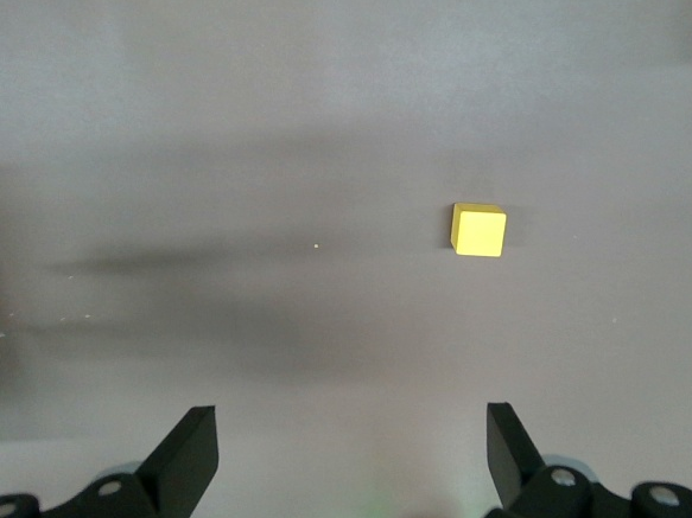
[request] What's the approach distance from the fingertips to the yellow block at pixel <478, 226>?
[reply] 33.7 centimetres more.
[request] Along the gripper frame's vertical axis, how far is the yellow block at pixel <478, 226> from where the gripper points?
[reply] Move the gripper 4.2 centimetres up.
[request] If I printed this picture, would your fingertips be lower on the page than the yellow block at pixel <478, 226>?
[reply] Yes.
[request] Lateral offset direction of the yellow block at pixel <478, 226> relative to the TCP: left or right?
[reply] right
